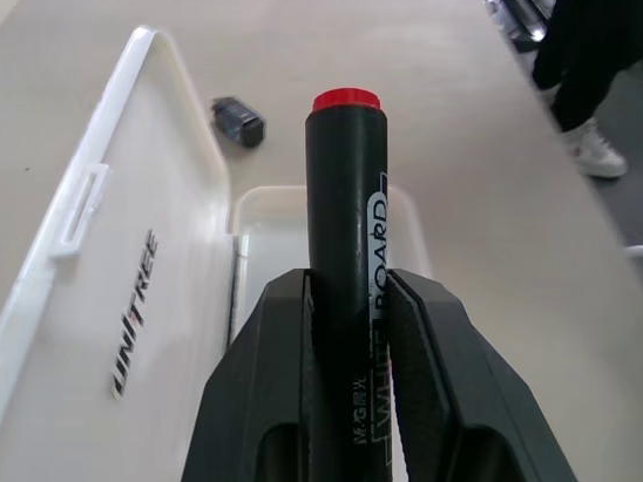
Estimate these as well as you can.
**Question:** depth of the red marker at (x=345, y=202)
(Unit: inches)
**Answer:** Its depth is about 3.8 in.

**Question:** What's the range from the camera to the point at (x=444, y=13), in inches?
**Answer:** Looks like 16.3 in.

**Question:** From the camera, how far is the point at (x=9, y=473), in inches?
**Answer:** I'd say 3.0 in.

